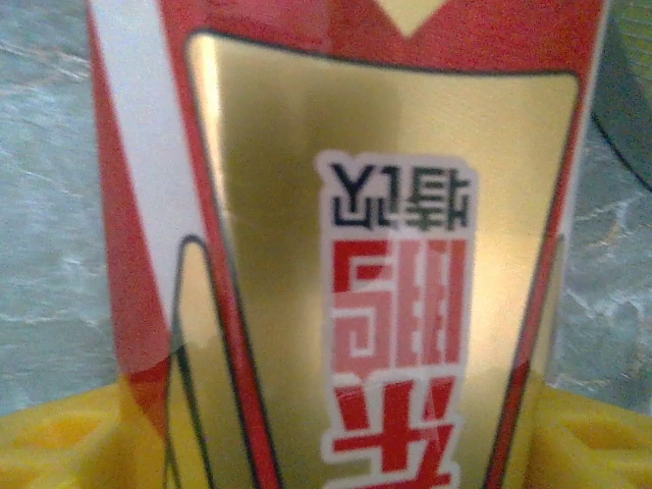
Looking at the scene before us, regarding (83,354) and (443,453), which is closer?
(443,453)

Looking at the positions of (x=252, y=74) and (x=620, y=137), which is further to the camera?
(x=620, y=137)

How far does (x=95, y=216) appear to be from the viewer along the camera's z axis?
93 mm

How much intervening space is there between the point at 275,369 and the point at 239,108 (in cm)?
3.3

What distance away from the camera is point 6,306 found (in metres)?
0.091

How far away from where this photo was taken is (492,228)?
2.09 inches

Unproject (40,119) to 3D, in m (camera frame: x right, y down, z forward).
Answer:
(-0.065, -0.027, 0.088)

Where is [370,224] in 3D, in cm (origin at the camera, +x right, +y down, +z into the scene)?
(0.5, -0.2, 5.1)

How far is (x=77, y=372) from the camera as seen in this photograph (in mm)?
96

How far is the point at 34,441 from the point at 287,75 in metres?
0.070

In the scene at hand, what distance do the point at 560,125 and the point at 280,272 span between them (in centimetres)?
4.3

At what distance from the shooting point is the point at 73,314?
0.094 meters

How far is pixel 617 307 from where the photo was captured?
128 millimetres

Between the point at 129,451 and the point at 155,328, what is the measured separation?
0.028 metres

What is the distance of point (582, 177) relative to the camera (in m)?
0.119

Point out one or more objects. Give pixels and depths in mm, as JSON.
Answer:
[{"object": "plastic bottle", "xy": [377, 234], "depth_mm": 51}]

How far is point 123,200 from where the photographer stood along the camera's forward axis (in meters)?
0.052

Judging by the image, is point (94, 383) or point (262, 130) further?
point (94, 383)
